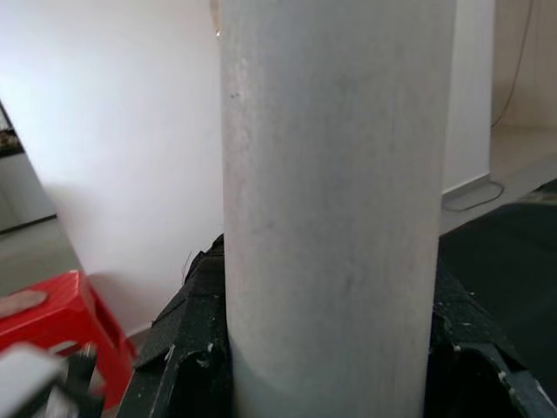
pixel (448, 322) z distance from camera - 0.06 metres
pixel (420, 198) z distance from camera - 0.05 metres
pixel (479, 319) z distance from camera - 0.06 metres
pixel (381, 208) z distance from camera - 0.05 metres
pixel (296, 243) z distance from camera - 0.05 metres
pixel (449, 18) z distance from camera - 0.06 metres
